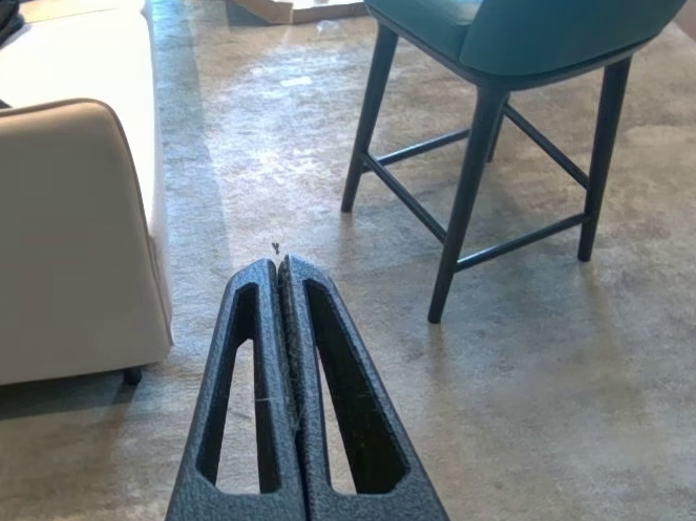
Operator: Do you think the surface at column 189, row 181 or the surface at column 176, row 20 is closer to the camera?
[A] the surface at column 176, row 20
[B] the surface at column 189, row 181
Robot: [B] the surface at column 189, row 181
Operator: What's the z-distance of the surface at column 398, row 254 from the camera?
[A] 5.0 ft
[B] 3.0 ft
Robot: [A] 5.0 ft
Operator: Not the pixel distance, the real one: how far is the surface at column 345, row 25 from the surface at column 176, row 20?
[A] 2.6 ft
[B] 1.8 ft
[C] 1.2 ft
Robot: [B] 1.8 ft
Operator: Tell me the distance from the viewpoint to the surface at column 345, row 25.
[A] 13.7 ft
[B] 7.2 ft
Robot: [B] 7.2 ft
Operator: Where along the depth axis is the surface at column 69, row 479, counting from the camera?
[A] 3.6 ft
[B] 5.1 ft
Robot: [A] 3.6 ft
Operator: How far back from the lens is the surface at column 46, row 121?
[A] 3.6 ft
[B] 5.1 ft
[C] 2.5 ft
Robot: [C] 2.5 ft
